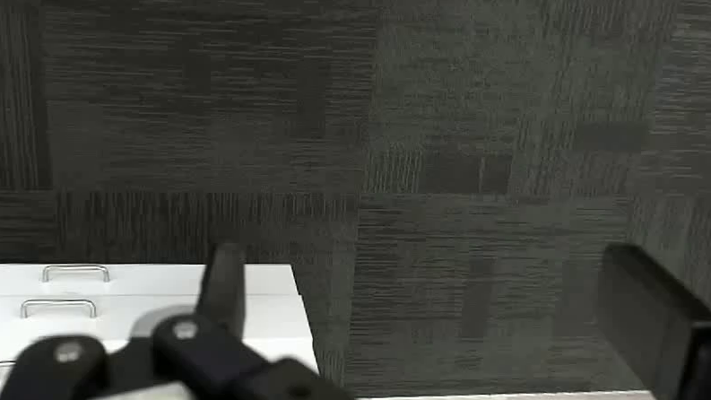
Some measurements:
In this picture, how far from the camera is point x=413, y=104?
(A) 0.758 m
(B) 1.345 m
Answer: B
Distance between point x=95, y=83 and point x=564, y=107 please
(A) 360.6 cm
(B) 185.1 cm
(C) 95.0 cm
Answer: C
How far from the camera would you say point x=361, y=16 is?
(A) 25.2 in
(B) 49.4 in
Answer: B
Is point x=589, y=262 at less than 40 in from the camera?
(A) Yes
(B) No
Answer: B
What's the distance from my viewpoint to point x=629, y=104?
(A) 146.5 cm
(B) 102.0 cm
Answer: A
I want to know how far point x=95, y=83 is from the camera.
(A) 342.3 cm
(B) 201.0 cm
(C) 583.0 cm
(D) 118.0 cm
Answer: D
